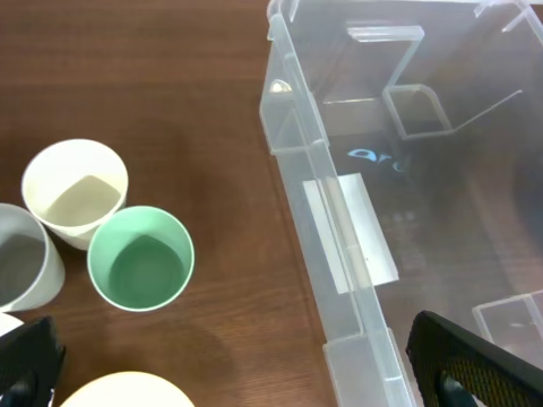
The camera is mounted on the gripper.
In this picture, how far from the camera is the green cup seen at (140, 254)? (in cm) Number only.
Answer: 34.3
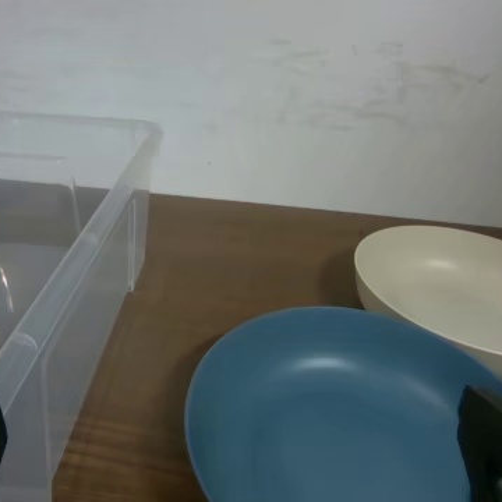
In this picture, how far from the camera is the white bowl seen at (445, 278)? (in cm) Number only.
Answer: 47.1
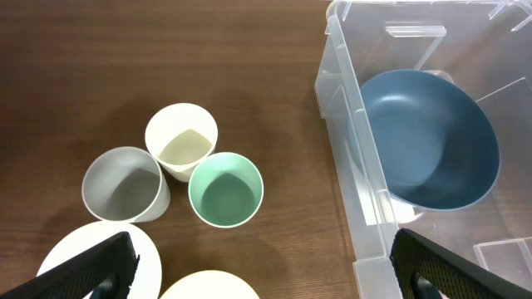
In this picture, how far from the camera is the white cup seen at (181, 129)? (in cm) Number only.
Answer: 34.2
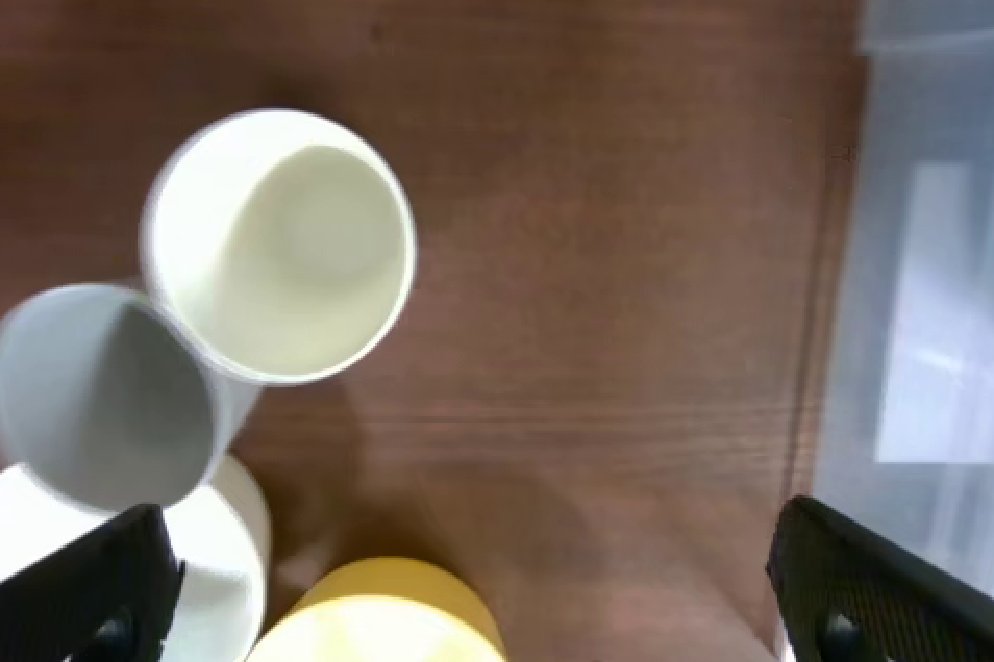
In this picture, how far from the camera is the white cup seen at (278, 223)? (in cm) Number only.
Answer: 27.3
